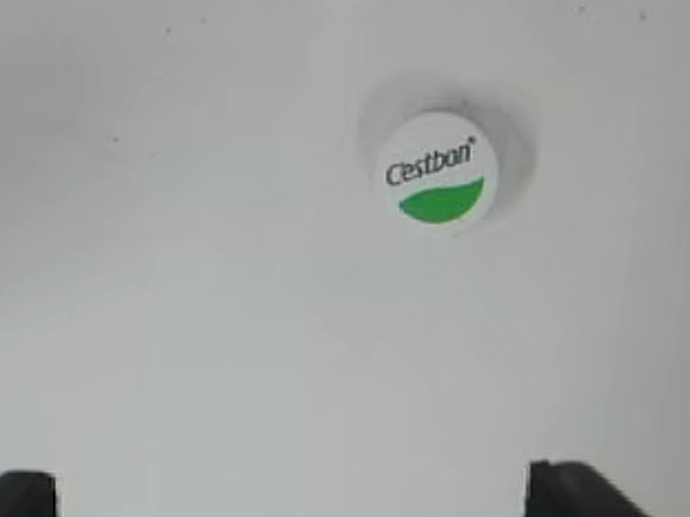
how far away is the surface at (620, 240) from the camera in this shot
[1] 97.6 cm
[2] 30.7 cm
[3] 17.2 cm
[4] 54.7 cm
2
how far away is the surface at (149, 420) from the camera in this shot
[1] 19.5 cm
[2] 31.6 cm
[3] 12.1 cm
2
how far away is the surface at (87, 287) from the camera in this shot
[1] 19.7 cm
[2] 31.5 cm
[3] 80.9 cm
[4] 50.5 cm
2
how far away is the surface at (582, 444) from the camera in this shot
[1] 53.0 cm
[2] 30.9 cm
2
